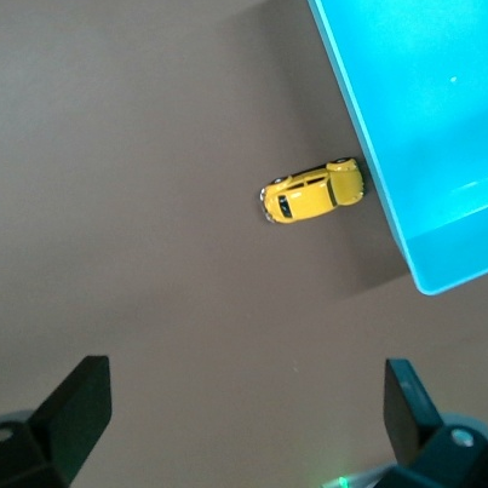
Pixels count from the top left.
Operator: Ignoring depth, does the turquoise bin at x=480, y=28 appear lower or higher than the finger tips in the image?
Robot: Higher
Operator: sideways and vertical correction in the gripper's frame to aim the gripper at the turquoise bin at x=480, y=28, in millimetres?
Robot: Right by 215 mm, then up by 196 mm
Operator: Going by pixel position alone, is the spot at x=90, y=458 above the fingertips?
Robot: No
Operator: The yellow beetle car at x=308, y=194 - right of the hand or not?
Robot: Yes
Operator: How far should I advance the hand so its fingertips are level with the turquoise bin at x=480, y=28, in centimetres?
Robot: 33.4 cm
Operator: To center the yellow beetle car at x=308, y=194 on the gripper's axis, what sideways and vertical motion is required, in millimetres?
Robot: Right by 40 mm, then up by 28 mm
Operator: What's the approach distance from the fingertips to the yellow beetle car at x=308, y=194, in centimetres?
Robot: 31.7 cm
